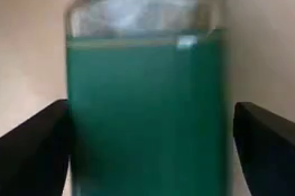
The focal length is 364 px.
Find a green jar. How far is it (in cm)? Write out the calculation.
Location: (148, 153)
Endpoints: (66, 74), (224, 71)
Size in the image = sqrt((224 - 66)^2 + (74 - 71)^2) = 158 px
Physical size ≈ 4.0 cm
Distance from the camera = focal length * physical size / size in the image = 364 * 4.0 / 158 = 9.2 cm
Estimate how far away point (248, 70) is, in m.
0.123
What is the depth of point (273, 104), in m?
0.121
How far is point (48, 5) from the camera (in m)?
0.148
